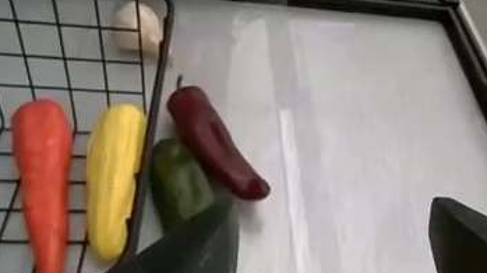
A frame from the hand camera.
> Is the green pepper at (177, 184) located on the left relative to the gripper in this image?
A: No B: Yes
B
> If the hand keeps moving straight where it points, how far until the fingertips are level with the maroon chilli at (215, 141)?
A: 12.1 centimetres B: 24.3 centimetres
B
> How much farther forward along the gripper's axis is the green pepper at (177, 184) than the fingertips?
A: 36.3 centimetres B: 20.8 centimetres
B
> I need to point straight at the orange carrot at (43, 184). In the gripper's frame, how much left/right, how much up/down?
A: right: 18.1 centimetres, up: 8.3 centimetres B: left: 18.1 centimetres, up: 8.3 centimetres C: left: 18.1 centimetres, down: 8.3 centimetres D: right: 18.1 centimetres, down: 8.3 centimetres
C
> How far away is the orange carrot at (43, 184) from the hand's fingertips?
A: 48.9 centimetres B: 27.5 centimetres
B
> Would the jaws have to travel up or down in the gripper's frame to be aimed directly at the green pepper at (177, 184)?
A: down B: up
A
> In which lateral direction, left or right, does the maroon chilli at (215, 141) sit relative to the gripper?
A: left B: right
A
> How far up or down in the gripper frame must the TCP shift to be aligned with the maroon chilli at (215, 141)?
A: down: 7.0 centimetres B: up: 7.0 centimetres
A
